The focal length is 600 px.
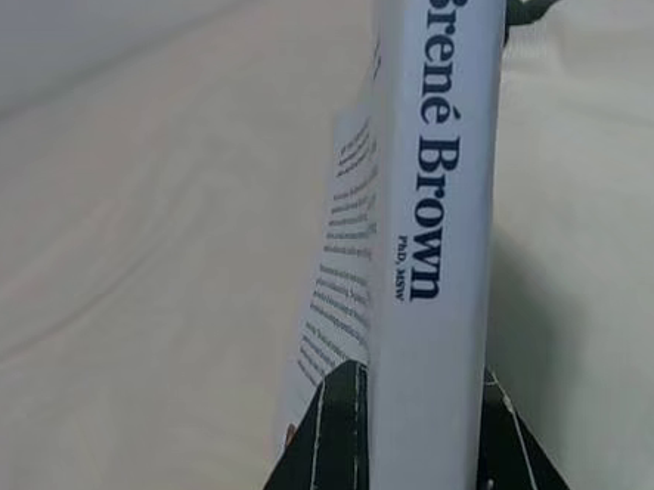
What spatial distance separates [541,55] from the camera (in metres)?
0.316

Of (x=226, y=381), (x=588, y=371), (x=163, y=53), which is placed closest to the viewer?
(x=588, y=371)

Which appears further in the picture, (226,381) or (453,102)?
(226,381)

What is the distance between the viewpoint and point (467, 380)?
6.5 centimetres

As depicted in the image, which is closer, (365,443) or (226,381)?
(365,443)

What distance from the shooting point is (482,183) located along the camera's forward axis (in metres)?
0.066

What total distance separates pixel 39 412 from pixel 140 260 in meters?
0.126

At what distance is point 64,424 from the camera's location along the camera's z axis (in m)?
0.333

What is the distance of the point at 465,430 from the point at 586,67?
28.1 cm

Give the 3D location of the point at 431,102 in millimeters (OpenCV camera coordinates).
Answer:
(12, -16, 67)

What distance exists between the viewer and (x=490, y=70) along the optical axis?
66mm

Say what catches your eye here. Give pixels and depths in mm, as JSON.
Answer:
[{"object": "grey book", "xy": [434, 211], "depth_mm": 66}]

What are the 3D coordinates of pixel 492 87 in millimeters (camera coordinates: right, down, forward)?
(18, -18, 66)

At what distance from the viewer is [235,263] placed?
1.224ft

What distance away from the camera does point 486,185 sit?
0.066 meters

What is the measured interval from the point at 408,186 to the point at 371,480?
0.033m

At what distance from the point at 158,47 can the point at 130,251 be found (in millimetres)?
507

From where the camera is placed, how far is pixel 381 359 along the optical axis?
0.067 m
